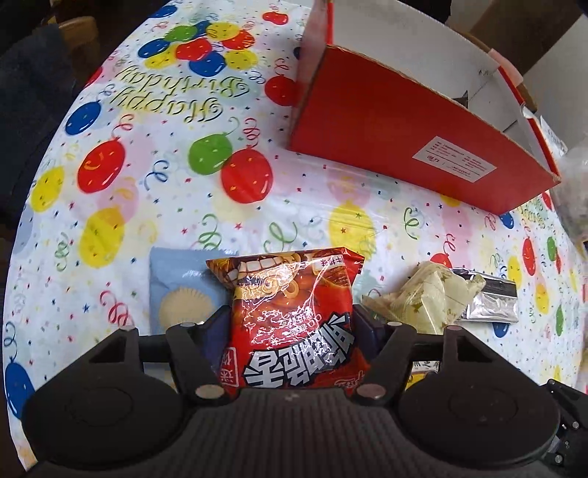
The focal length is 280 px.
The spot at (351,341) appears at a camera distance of fourteen centimetres.
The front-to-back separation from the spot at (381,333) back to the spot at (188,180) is nine centimetres.
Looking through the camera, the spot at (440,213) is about twenty-five centimetres away.
